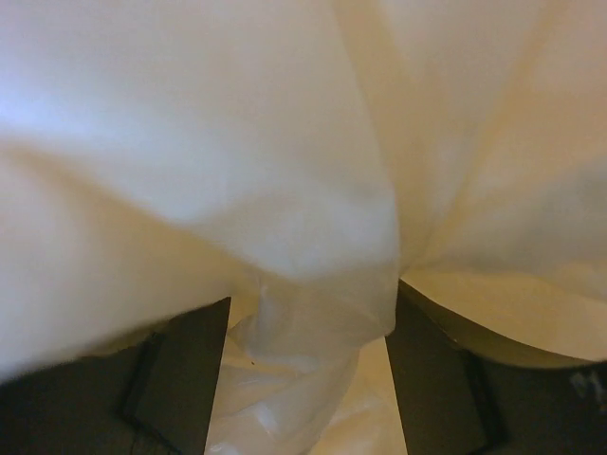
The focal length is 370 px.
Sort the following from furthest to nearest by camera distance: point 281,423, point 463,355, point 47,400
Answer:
point 281,423 > point 463,355 > point 47,400

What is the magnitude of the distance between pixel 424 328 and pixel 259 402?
7.8cm

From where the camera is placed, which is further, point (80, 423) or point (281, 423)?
point (281, 423)

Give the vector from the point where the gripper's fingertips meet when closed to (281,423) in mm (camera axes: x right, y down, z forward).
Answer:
(-8, 54, -8)

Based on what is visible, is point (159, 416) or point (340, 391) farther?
point (340, 391)

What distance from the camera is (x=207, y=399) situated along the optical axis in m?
0.115

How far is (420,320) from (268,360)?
68 mm

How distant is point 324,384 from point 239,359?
3.4 cm

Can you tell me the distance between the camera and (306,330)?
0.139 meters

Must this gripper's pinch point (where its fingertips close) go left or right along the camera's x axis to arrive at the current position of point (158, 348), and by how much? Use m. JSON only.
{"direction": "left", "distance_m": 0.029}

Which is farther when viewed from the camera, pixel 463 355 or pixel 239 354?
pixel 239 354

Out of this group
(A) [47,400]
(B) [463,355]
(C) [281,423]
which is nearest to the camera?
(A) [47,400]

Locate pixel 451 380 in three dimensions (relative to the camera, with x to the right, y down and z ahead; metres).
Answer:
(0.029, 0.030, 0.075)

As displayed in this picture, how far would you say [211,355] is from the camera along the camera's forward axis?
117mm

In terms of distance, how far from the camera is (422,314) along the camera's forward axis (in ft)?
0.318

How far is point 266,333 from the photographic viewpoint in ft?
0.454

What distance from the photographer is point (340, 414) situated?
149 mm

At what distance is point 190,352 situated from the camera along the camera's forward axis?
0.319 feet

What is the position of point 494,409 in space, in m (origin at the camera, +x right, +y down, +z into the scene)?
(0.030, 0.028, 0.058)

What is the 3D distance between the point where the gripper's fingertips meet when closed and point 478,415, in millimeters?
92

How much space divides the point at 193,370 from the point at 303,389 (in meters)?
0.057

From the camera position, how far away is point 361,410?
0.149m

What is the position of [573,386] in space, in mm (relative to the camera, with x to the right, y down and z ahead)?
(32, 19, 44)

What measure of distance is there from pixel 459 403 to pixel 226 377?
9.4 cm

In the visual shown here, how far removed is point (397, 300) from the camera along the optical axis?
0.392ft
